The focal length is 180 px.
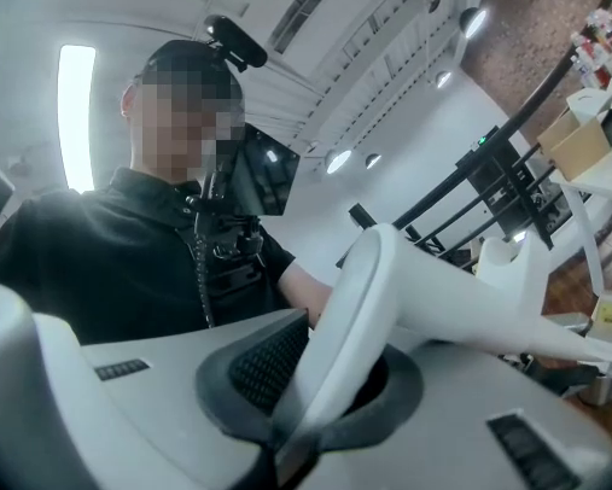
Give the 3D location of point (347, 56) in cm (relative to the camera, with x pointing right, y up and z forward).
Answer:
(57.7, 267.4, 175.3)

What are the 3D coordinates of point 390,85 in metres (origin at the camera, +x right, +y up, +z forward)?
(1.950, 3.623, 2.990)

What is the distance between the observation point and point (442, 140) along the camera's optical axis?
386.5 cm

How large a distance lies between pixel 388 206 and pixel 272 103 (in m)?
4.61

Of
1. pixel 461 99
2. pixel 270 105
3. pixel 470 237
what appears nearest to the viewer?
pixel 470 237

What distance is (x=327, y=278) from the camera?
333.4 centimetres

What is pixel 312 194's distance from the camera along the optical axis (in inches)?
169.17

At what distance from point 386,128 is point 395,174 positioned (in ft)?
4.76

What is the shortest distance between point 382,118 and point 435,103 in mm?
1670

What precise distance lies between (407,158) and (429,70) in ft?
9.18

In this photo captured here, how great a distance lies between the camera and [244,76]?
1136 millimetres

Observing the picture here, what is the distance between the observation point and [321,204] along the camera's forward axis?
433.6cm

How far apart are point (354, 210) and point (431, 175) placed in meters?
3.87

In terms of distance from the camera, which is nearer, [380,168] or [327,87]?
[327,87]

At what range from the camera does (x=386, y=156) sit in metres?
4.86

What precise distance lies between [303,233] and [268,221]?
73.8 cm

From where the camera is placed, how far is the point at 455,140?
12.074ft

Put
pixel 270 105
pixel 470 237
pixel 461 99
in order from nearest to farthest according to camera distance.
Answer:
pixel 470 237 → pixel 270 105 → pixel 461 99

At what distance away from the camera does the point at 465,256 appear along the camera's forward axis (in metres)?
4.04

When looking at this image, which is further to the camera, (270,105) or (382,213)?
(382,213)

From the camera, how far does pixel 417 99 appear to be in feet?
12.29

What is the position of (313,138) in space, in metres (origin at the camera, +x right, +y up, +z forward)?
(0.116, 1.807, 2.764)

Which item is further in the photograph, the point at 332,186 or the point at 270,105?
the point at 332,186
